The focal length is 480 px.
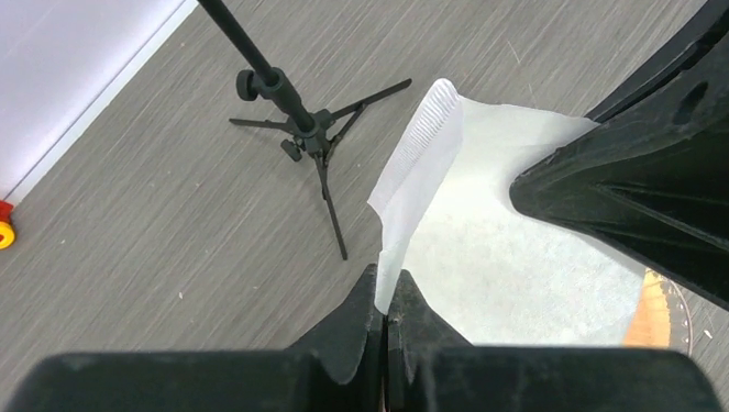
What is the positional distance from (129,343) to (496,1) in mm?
502

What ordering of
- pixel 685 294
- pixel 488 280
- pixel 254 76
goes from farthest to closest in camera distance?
1. pixel 685 294
2. pixel 254 76
3. pixel 488 280

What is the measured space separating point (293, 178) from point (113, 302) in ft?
0.713

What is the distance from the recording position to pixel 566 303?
0.161 metres

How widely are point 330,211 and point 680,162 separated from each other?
1.150 feet

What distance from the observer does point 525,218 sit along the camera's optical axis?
6.06 inches

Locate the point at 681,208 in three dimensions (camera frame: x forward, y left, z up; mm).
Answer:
(109, -76, -1)

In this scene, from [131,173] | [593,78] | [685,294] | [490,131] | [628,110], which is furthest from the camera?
[131,173]

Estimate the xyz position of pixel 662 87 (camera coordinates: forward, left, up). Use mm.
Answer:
(99, -65, 26)

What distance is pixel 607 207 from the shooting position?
0.419ft

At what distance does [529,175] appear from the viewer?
0.140 metres

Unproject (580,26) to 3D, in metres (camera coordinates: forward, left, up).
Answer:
(0.464, -0.216, 0.179)

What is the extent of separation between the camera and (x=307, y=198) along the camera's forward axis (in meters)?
0.473

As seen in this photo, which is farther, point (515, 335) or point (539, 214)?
point (515, 335)

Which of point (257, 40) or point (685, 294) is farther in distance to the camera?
point (257, 40)

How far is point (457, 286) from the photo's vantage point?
0.557ft

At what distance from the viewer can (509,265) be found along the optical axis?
0.163m

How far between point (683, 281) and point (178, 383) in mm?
128

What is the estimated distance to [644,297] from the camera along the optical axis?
30.9 cm

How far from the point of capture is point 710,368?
37.8 cm

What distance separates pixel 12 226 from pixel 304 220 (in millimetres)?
318

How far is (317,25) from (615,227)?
447 millimetres
